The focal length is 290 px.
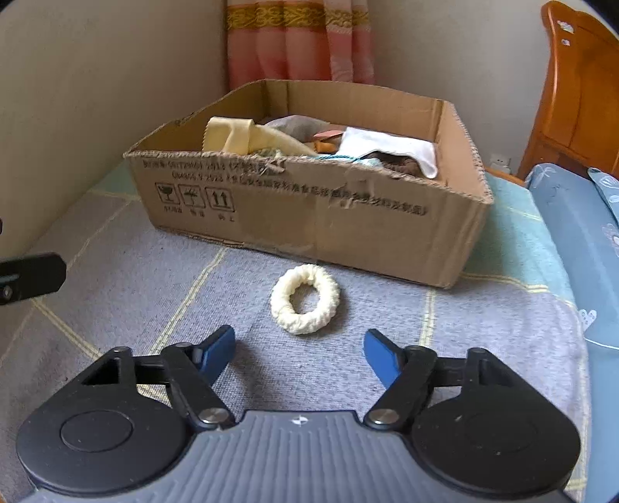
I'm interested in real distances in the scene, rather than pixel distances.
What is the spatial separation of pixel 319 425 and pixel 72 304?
22.7 centimetres

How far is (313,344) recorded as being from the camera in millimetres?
162

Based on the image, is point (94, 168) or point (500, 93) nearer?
point (94, 168)

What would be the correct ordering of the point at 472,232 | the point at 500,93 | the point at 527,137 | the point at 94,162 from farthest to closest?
the point at 527,137 → the point at 500,93 → the point at 94,162 → the point at 472,232

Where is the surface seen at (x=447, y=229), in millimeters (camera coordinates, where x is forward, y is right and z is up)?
(144, 81, 20)

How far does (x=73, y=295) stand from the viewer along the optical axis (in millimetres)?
184

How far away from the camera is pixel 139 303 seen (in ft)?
0.593

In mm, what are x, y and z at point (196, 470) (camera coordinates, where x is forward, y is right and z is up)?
(39, -19, -36)

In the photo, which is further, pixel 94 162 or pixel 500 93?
pixel 500 93

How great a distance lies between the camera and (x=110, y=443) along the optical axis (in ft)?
0.130

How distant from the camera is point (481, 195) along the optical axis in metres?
0.135

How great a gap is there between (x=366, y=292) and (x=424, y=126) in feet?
0.847

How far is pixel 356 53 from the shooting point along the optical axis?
563mm

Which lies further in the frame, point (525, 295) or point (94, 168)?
point (94, 168)

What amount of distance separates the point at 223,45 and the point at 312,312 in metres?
0.669

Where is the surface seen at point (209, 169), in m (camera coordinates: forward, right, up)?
(0.165, -0.057, 0.060)

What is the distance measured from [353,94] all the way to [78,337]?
1.266ft

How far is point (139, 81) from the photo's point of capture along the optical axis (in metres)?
0.340

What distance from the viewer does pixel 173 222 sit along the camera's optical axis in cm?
21.7

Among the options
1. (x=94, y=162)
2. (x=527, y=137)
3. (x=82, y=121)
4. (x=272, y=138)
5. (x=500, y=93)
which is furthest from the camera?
(x=527, y=137)

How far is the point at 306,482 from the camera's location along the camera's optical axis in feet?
0.127

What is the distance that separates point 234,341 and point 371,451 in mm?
112

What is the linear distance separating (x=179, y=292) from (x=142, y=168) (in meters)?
0.096
